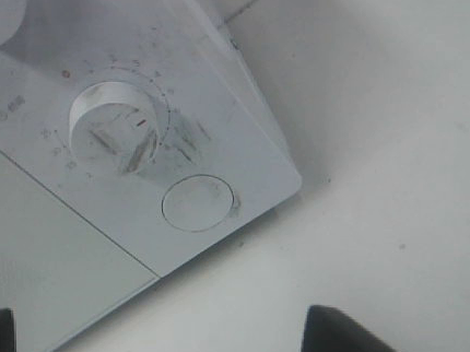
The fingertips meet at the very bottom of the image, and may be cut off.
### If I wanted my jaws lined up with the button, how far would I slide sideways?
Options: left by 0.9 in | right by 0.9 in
right by 0.9 in

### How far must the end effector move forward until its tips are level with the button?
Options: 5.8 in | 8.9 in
5.8 in

